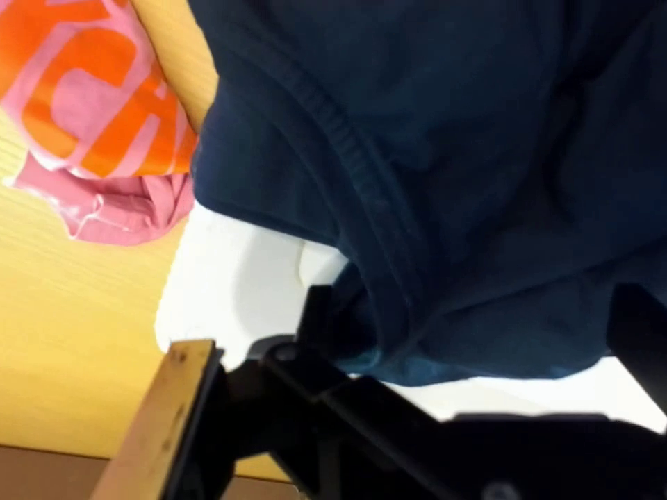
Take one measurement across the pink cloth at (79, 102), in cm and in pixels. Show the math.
Actual size ≈ 8.1 cm
Edge pixels: (21, 133), (157, 61)
Size in the image = √((157 − 21)² + (133 − 61)²) = 154 px
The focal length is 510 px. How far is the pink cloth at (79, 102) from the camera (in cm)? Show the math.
Distance from the camera = focal length × actual size / size in the image = 510 × 8.1 / 154 = 26.8 cm
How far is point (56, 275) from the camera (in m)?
0.368
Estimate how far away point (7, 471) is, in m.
0.414
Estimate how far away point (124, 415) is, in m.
0.428
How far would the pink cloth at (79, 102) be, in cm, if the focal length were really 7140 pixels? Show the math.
Distance from the camera = focal length × actual size / size in the image = 7140 × 8.1 / 154 = 375.5 cm
